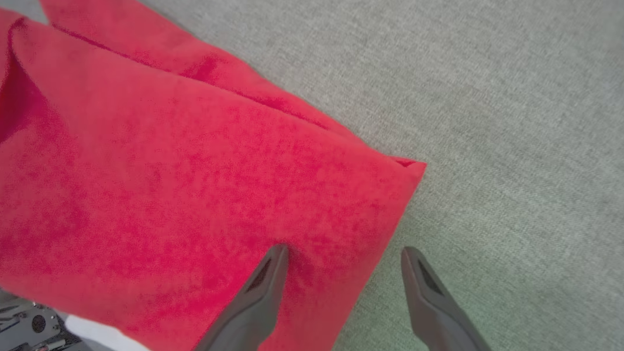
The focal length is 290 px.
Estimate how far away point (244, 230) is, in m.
0.13
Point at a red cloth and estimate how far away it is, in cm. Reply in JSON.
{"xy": [155, 167], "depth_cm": 13.6}
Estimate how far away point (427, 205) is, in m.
0.13
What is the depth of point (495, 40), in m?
0.14
